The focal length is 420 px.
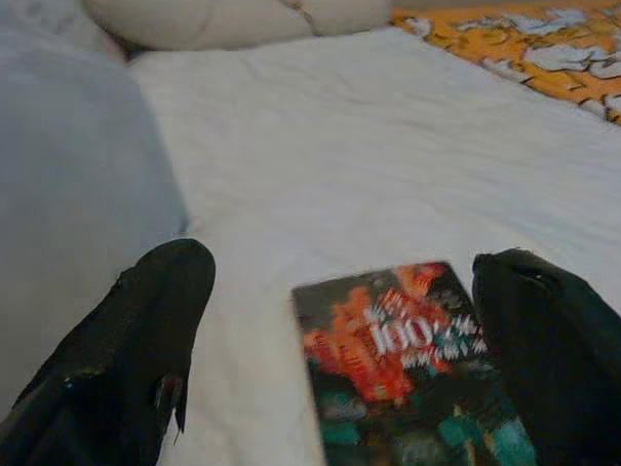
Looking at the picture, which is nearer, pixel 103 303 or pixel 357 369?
pixel 103 303

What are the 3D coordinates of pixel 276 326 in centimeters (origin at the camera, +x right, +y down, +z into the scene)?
(-2.8, 7.7, 34.4)

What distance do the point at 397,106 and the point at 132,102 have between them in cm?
51.1

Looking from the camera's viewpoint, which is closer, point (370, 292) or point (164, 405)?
point (164, 405)

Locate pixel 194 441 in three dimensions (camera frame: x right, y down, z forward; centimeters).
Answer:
(-7.6, 13.6, 27.3)

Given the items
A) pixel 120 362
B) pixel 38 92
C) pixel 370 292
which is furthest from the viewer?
pixel 370 292

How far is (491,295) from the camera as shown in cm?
9.4

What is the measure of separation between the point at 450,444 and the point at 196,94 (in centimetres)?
71.2

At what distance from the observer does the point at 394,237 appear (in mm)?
442

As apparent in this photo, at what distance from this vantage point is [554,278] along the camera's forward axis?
0.077 meters

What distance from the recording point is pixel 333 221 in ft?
1.528

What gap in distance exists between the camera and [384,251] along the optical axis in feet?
1.389

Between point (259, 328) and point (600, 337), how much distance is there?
299 millimetres

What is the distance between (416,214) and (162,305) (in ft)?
1.408

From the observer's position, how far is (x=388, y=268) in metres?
0.405

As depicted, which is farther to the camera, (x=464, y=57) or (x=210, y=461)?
(x=464, y=57)

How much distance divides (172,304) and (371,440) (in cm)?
22.8

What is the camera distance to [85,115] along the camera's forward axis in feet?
0.812

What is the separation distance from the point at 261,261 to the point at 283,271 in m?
0.028

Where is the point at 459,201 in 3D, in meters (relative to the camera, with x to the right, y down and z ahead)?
(0.174, -0.036, 0.494)

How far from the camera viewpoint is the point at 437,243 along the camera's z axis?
434 mm

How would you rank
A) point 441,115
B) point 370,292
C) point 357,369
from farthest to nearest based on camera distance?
point 441,115 > point 370,292 > point 357,369

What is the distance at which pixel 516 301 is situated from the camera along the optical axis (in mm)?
82
